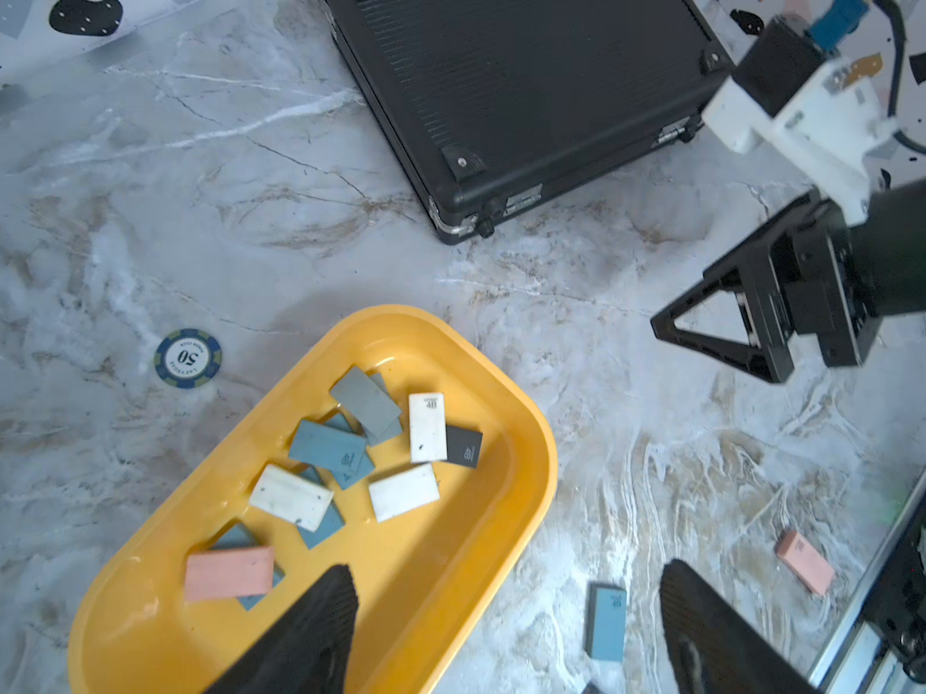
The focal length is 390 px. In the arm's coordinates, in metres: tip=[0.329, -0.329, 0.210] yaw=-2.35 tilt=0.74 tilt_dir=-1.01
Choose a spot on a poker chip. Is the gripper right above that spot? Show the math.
Poker chip: at (188, 357)
Where the gripper would land: (454, 504)
Offset right in the picture ≈ -0.186 m
Offset up in the picture ≈ 0.094 m
Picture right, in the arm's axes = (cos(yaw), sin(yaw)) = (cos(-2.35), sin(-2.35)) = (-0.703, -0.711)
Picture up, in the arm's axes = (-sin(yaw), cos(yaw)) = (0.711, -0.703)
Move = offset right × picture right + offset up × picture up = -0.186 × (-0.703, -0.711) + 0.094 × (0.711, -0.703) = (0.198, 0.066) m
Goal = tip + move = (0.329, -0.329) + (0.198, 0.066) = (0.527, -0.263) m
Length of the move = √(0.198² + 0.066²) = 0.209 m
Lined up (within 0.02 m)? 0.209 ≥ 0.02, so no
